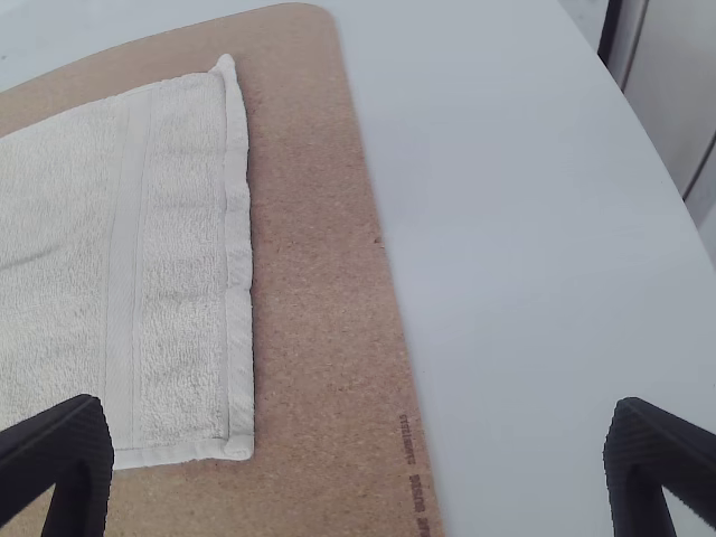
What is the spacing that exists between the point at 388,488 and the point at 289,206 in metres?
0.160

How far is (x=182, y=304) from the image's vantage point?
308 millimetres

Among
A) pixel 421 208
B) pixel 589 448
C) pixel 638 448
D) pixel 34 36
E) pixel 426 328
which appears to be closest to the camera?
pixel 638 448

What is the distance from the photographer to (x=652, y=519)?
0.272 ft

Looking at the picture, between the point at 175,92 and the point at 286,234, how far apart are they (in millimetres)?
149

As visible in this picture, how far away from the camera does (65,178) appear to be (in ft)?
1.186

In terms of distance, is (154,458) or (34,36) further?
(34,36)

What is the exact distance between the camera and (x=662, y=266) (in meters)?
0.300

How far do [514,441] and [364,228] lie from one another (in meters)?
0.134

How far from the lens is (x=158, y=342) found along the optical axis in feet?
0.980

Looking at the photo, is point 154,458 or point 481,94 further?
point 481,94

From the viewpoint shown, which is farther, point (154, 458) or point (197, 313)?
point (197, 313)

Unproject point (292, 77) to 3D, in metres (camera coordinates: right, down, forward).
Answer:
(-0.048, -0.133, 0.381)

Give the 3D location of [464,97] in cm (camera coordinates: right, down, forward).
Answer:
(6.1, -11.5, 36.6)

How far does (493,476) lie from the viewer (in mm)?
259

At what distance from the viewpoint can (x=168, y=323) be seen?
30.3cm

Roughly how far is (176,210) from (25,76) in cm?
26.6

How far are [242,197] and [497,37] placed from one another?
0.694 ft

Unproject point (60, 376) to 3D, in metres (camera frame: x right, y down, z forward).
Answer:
(-0.166, 0.051, 0.294)

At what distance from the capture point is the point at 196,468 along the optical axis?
0.881 feet

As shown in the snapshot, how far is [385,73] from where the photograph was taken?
0.382 metres

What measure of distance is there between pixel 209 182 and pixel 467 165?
0.148 metres

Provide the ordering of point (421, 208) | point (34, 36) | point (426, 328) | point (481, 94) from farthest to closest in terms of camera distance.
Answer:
1. point (34, 36)
2. point (481, 94)
3. point (421, 208)
4. point (426, 328)
